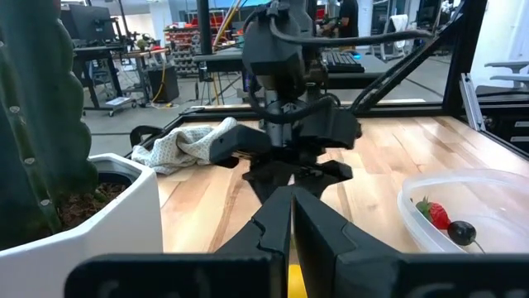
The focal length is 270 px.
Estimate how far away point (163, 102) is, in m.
4.151
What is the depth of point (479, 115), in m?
0.620
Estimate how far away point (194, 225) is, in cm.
35.2
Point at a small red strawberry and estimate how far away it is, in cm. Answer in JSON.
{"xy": [432, 210], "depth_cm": 33.8}
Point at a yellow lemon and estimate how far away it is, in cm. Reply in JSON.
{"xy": [296, 285], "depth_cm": 24.0}
